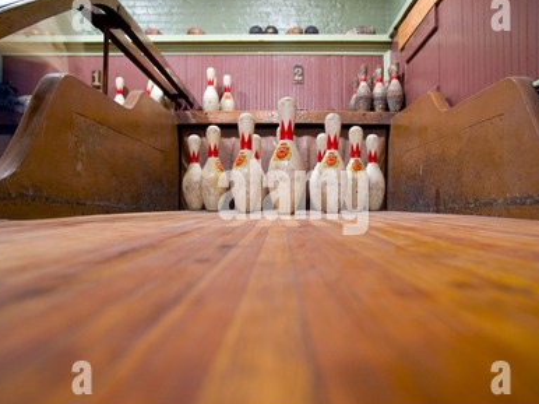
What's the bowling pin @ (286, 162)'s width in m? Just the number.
0.12
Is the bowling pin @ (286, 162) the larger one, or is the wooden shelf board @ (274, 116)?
wooden shelf board
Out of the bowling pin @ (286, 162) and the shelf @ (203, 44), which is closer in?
bowling pin
